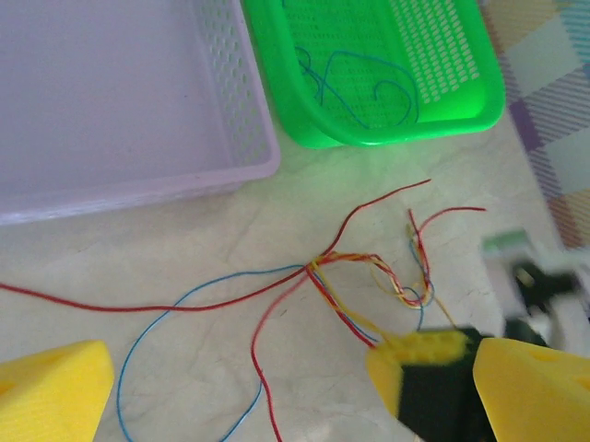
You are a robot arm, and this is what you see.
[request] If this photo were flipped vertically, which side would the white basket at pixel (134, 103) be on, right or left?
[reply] left
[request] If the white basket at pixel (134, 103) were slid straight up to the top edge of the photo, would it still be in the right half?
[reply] no
